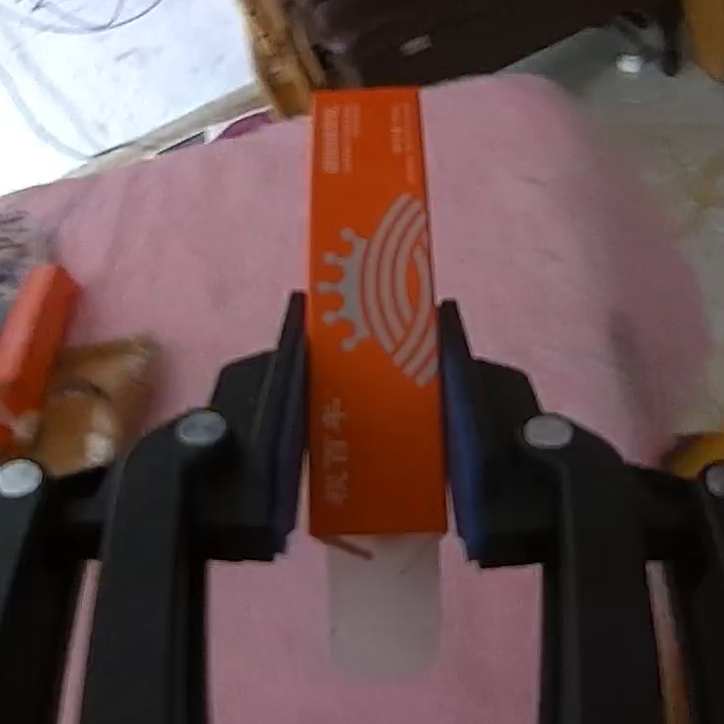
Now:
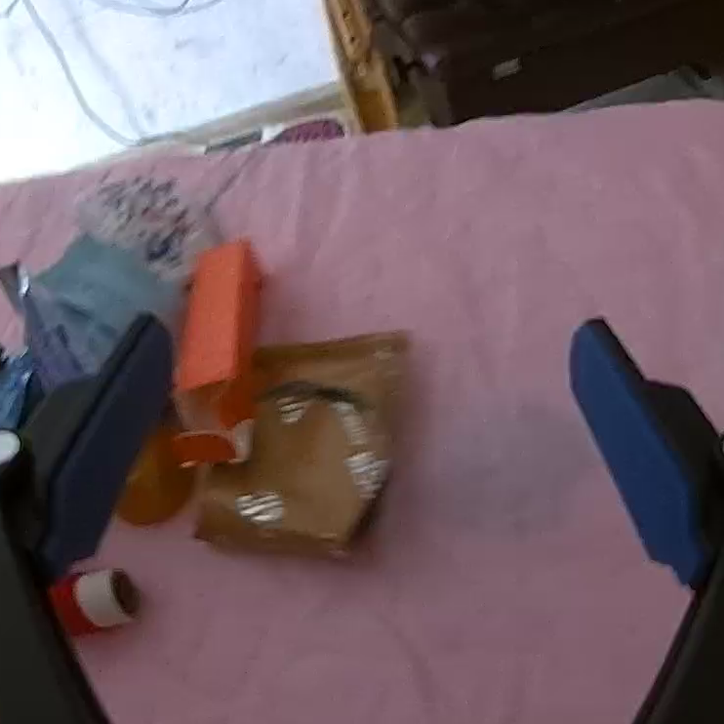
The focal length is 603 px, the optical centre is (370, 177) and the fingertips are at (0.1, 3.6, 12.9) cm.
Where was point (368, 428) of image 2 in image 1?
[104, 415]
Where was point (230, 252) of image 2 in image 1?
[41, 273]
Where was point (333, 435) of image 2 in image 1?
[86, 420]
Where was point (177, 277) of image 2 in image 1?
[13, 296]
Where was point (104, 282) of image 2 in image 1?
out of view
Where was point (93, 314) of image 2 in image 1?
out of view
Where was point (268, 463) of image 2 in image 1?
[47, 442]
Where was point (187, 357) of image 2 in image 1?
out of view
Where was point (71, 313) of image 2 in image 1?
out of view
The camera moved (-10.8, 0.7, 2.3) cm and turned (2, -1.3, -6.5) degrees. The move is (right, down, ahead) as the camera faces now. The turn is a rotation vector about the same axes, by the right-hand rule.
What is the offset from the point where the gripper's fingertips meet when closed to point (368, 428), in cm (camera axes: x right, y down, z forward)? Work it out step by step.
In image 1: (104, 415)
Lens distortion: too large to triangulate
Estimated depth: about 18.1 cm
Right of the camera: about -0.1 cm
Down from the camera: about 8.1 cm
From the fingertips = (right, down, depth) - fingertips = (-0.1, 8.1, 18.1) - (0.1, 3.6, 12.9) = (-0.2, 4.5, 5.2) cm
Between the fingers? no
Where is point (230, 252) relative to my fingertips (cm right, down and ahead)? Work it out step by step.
In image 1: (41, 273)
Lens distortion: too large to triangulate
Estimated depth: about 25.5 cm
Right of the camera: about -6.1 cm
Down from the camera: about 3.3 cm
From the fingertips = (right, down, depth) - fingertips = (-6.1, 3.3, 25.5) - (0.1, 3.6, 12.9) = (-6.2, -0.3, 12.6) cm
Between the fingers? no
